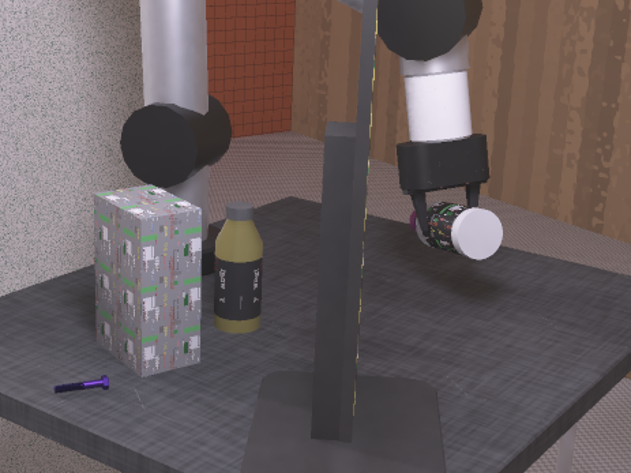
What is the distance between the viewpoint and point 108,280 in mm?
1101

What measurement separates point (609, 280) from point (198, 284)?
0.589 meters

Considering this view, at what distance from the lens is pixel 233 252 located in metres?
1.160

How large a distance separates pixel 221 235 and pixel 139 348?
0.169 m

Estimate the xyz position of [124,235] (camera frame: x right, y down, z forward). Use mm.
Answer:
(-185, -1, 1054)

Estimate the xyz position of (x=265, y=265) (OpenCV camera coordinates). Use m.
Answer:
(-0.065, 0.037, 1.403)

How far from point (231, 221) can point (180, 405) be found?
229mm

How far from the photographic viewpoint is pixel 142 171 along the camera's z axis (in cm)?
131.7

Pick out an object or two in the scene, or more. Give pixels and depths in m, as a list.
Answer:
- bottle [237,271]: 1.167 m
- monitor [385,406]: 1.016 m
- box [147,278]: 1.045 m

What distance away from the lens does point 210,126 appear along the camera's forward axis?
52.22 inches

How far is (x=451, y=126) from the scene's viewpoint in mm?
1224

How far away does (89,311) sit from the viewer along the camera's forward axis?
4.034ft

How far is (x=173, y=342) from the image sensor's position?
1.084 meters

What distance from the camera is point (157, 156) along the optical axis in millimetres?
1305
